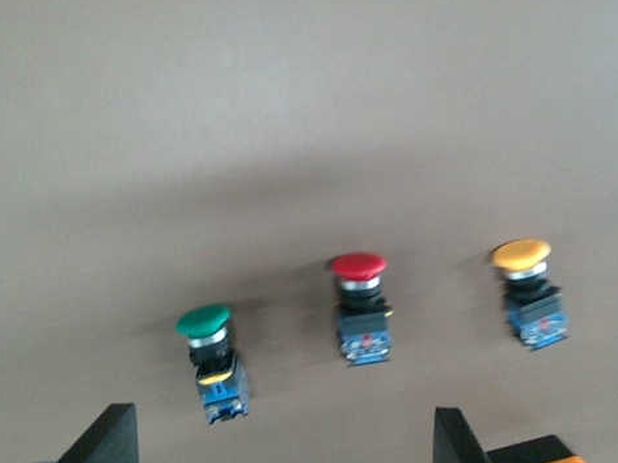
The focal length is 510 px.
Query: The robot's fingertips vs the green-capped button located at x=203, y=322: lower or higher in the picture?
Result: The robot's fingertips are lower in the picture.
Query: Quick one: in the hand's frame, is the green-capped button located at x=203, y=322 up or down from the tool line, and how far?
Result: Move 0.024 meters down.
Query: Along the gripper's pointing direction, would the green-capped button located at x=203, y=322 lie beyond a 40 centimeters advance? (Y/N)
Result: N.
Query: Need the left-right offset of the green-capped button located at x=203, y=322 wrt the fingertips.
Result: I'd say 0.073 meters to the left.
